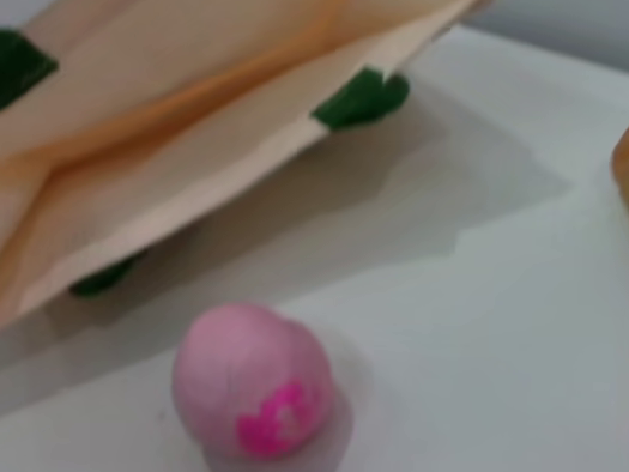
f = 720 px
Q1. Hey, which is nearer the camera, point (598, 294) or the peach @ (252, 377)?
(1) point (598, 294)
(2) the peach @ (252, 377)
A1. (2)

Q2. At what distance from the camera does point (572, 92) appear?
(1) 469 millimeters
(2) 681 millimeters
A2. (1)

Q3. Of point (543, 26) and point (25, 70), which has the smaller depth?
(1) point (25, 70)
(2) point (543, 26)
A3. (1)

Q4. From where the camera stands, is point (29, 169) or point (157, 377) closer?
(1) point (29, 169)
(2) point (157, 377)
A4. (2)

Q5. What's the range from the camera to point (114, 271)?
(1) 1141 millimeters
(2) 686 millimeters
(3) 412 millimeters
A5. (3)

